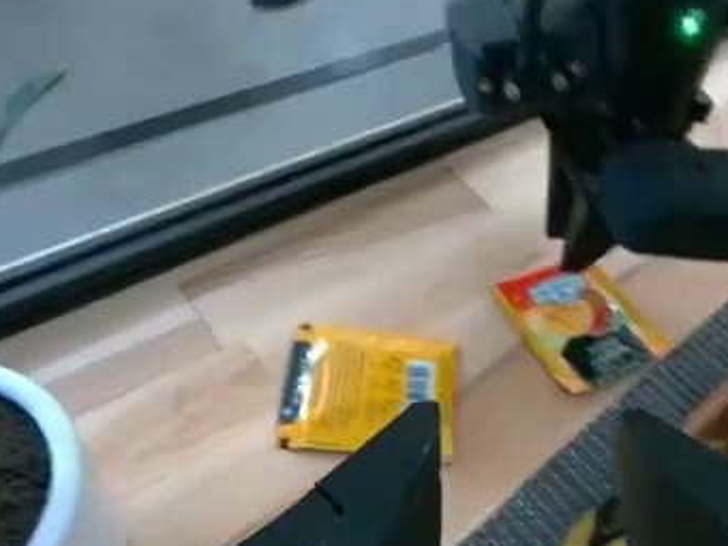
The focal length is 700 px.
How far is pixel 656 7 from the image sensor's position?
246mm

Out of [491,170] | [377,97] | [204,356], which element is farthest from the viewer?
[377,97]

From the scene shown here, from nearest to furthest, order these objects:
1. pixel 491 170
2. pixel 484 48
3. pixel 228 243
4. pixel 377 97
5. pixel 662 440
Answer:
pixel 662 440
pixel 484 48
pixel 228 243
pixel 491 170
pixel 377 97

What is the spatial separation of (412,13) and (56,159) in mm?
1133

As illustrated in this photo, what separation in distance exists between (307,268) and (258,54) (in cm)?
175.4

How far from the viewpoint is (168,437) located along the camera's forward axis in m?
0.297

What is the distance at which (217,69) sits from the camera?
6.339 ft

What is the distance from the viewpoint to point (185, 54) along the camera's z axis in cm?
196.4

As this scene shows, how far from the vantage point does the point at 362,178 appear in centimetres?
39.8

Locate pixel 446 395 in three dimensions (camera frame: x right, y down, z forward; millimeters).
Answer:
(38, 55, 310)

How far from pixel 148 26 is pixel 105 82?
0.882 feet

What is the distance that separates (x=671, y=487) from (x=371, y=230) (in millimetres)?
310

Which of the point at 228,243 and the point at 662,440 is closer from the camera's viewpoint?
the point at 662,440

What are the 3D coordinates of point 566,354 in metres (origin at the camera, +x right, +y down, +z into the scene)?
(0.100, 0.040, 0.331)

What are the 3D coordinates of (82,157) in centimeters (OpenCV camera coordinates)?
(-61.3, -25.3, 166.8)

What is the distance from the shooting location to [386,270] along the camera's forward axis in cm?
36.3

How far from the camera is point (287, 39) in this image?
2.055 m

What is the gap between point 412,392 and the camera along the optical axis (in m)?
0.309

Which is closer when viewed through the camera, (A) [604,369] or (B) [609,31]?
(B) [609,31]

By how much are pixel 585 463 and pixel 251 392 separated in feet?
0.495

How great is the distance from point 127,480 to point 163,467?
14mm

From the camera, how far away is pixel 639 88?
0.264 meters

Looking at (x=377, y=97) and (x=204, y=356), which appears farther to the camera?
(x=377, y=97)
